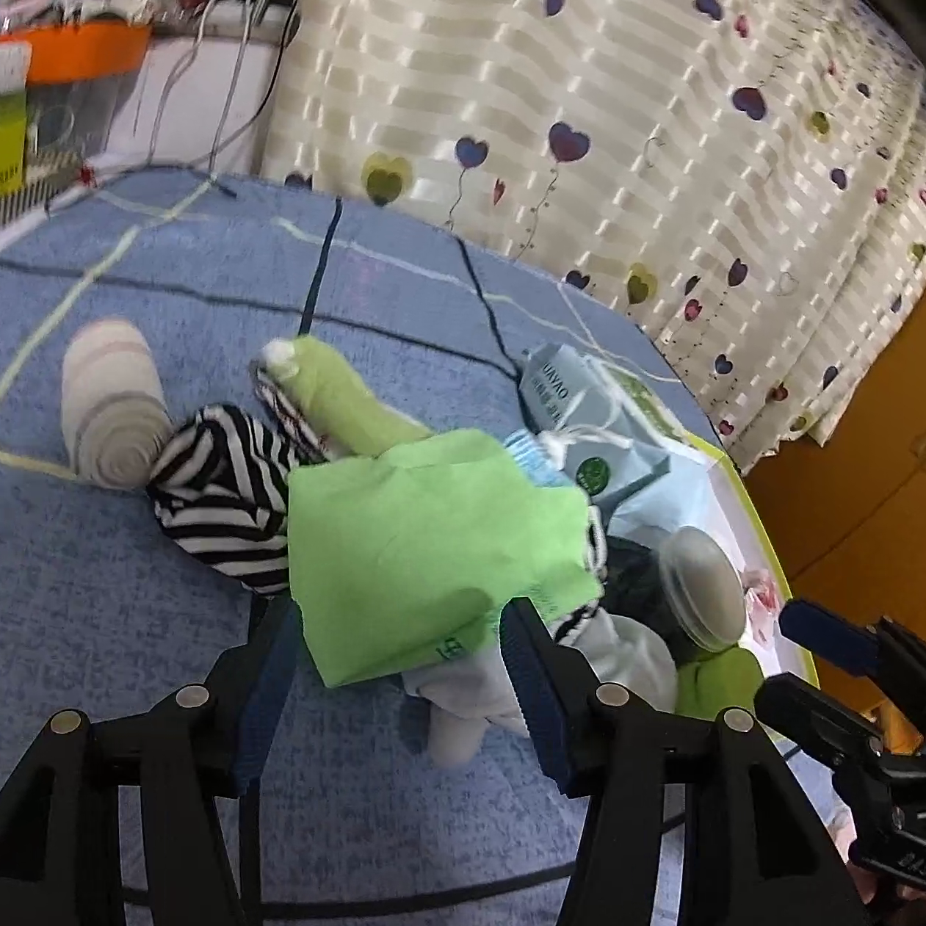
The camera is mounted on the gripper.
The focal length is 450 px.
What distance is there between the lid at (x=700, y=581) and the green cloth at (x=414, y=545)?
0.153 m.
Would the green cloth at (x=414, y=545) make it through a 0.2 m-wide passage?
Yes.
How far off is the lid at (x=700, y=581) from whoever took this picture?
0.184 m.
